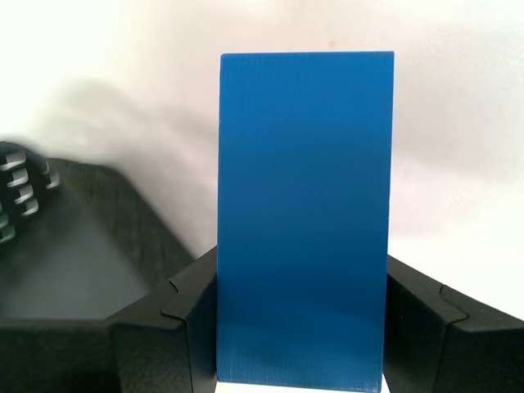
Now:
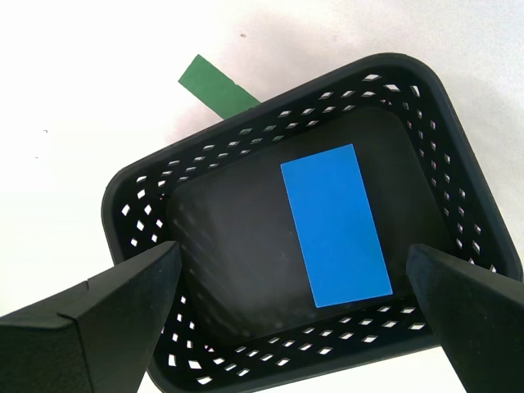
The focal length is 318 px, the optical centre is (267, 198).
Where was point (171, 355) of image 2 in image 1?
out of view
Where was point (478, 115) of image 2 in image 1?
[195, 145]
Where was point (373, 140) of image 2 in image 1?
[107, 208]
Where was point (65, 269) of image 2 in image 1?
out of view
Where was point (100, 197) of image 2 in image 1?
out of view
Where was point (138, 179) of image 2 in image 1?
out of view
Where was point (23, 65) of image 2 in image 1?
out of view
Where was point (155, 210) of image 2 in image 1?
out of view
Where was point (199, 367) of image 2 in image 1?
out of view
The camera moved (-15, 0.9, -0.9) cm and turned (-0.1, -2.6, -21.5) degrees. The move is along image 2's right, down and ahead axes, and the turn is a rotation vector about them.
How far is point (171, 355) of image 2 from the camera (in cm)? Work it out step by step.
Same point in image 1: out of view, so can't triangulate
Estimated depth ≈ 18.0 cm
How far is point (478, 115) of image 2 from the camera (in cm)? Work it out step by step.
Same point in image 1: (195, 145)
Lens distortion: small
With the camera's turn undone = (195, 145) rotated by (0.1, 2.6, 21.5) degrees = (234, 125)
Parallax in x = 234 - 478 = -244 px
Pixels from centre = 234 - 267 = -33 px
Depth = (focal length * move right - pixels from centre * move ahead) / parallax = (318 * (-15) - (-33) * (-0.9)) / (-244) = (-4770 - 29.7) / (-244) = -4799.7 / (-244) = 19.7 cm
